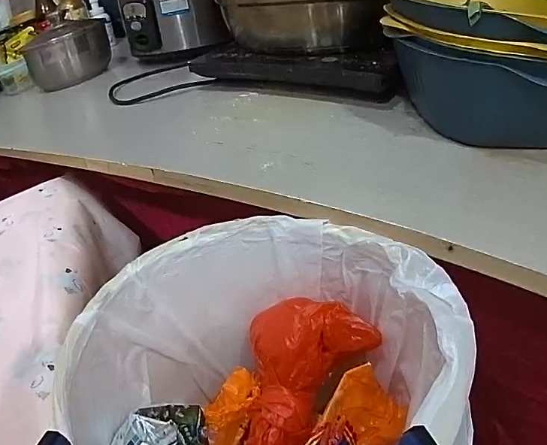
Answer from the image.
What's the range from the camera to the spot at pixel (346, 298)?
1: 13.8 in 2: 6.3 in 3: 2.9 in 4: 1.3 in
1
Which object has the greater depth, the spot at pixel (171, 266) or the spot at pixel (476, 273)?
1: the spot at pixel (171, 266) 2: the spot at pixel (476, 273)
1
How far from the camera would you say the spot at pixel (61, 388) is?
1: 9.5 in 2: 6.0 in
1
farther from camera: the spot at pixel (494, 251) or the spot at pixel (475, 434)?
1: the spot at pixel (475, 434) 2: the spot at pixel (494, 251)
1
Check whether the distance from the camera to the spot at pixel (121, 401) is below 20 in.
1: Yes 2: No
1
